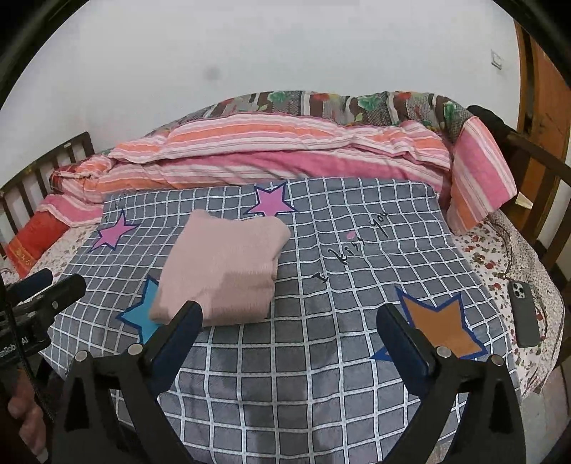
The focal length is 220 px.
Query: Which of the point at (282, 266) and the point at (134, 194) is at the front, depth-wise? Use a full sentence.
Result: The point at (282, 266) and the point at (134, 194) differ in depth, and the closer of them is the point at (282, 266).
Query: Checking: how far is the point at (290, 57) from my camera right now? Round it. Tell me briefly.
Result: The camera is separated from the point at (290, 57) by 21in.
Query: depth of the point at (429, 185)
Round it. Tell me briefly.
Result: The point at (429, 185) lies at roughly 18in from the camera.
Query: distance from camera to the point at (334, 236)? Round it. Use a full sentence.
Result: From the viewpoint of this photo, the point at (334, 236) is 17in away.
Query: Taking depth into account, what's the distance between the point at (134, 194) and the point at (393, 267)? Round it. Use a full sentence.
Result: The Euclidean distance from the point at (134, 194) to the point at (393, 267) measures 28in.
